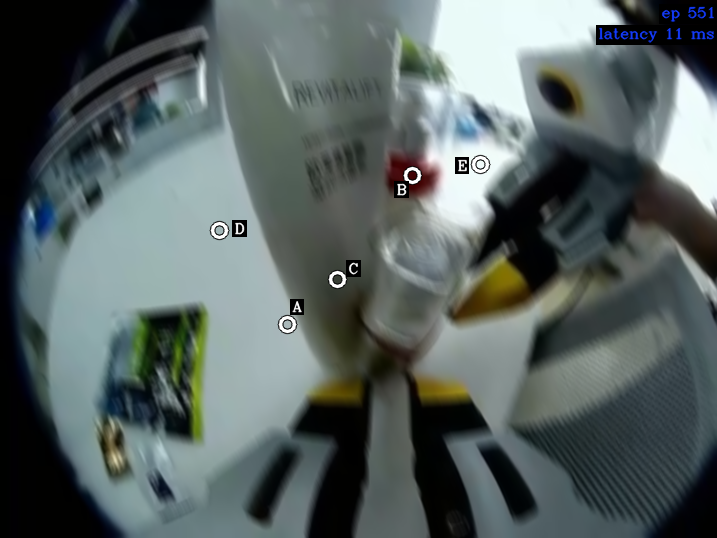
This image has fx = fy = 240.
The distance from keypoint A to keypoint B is 15cm.
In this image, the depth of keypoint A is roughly 17cm.
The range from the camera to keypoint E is 49cm.
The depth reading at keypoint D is 24cm.
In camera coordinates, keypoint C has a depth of 7cm.
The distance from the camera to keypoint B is 9cm.
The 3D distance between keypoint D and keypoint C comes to 26cm.
